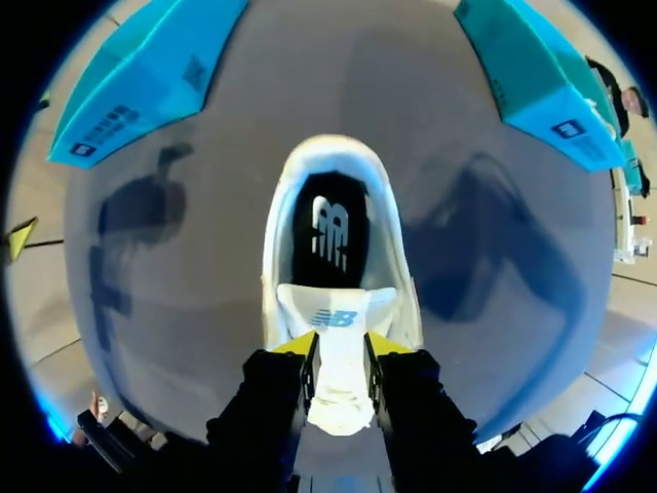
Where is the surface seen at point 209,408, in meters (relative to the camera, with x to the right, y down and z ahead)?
(-0.214, 0.251, 0.231)

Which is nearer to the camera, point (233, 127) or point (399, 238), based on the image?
point (399, 238)

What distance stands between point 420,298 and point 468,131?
0.703 feet

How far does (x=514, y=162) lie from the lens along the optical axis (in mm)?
212

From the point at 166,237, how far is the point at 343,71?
0.30 m

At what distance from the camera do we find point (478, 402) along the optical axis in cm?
25.1

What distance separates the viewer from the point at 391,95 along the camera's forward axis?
0.20 metres

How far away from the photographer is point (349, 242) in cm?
17.3

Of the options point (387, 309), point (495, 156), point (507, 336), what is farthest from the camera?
point (507, 336)

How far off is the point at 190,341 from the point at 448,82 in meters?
0.49

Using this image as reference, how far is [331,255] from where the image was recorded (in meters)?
0.17

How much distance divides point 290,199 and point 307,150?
0.129 ft

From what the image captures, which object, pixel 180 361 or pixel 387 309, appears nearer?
pixel 387 309

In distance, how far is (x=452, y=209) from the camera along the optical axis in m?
0.21

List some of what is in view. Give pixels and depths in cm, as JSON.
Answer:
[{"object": "shoe", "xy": [282, 237], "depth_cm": 13.8}, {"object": "black insole", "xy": [329, 231], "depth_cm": 17.1}, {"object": "white tongue", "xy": [339, 319], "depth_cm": 11.2}]

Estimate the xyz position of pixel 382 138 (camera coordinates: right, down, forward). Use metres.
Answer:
(0.042, -0.122, 0.204)

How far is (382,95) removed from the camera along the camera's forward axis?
0.649ft

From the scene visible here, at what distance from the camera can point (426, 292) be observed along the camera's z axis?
22.4cm
